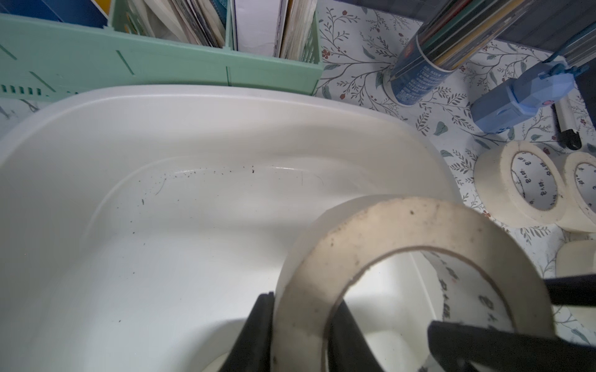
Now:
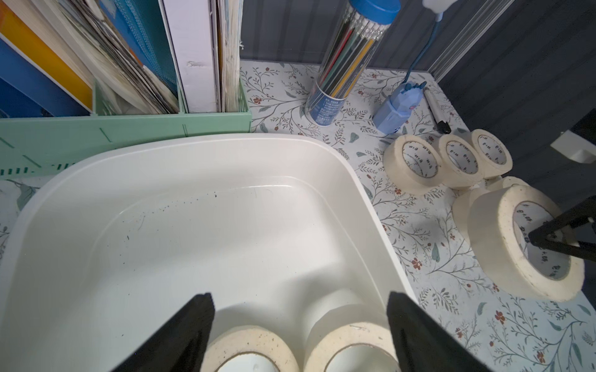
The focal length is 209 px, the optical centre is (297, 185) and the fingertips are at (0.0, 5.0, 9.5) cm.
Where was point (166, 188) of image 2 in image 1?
[195, 150]
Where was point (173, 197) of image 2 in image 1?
[202, 162]
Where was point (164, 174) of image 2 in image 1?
[193, 133]
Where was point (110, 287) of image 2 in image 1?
[115, 256]
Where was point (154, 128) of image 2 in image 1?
[188, 65]
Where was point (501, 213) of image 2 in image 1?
out of view
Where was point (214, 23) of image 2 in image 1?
out of view
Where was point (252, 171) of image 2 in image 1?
[304, 149]
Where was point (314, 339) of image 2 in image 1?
out of view
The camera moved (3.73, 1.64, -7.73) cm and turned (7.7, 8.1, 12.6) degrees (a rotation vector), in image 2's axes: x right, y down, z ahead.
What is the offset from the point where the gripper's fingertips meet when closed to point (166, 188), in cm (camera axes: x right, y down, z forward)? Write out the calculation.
Match in image 1: (195, 150)
Lens distortion: small, but non-square pixels can throw off triangulation
Depth by eye ≈ 26.5 cm
Right of the camera = (x − centre x) × depth / focal length = (166 − 297) × 26.5 / 209 = -16.6 cm
Down from the camera = (y − centre y) × depth / focal length = (188 − 185) × 26.5 / 209 = 0.4 cm
From the fingertips = (right, down, depth) − fingertips = (-16.6, 0.4, 26.5) − (0.0, 5.0, 9.5) = (-16.6, -4.6, 17.0) cm
Between the fingers? no
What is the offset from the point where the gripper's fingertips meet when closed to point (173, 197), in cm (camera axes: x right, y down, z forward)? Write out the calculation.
Match in image 1: (202, 162)
Lens distortion: small, but non-square pixels can throw off triangulation
Depth by eye ≈ 27.8 cm
Right of the camera = (x − centre x) × depth / focal length = (173 − 297) × 27.8 / 209 = -16.5 cm
Down from the camera = (y − centre y) × depth / focal length = (197 − 185) × 27.8 / 209 = 1.6 cm
From the fingertips = (right, down, depth) − fingertips = (-16.5, 1.6, 27.8) − (0.0, 5.0, 9.5) = (-16.5, -3.4, 18.3) cm
Between the fingers? no
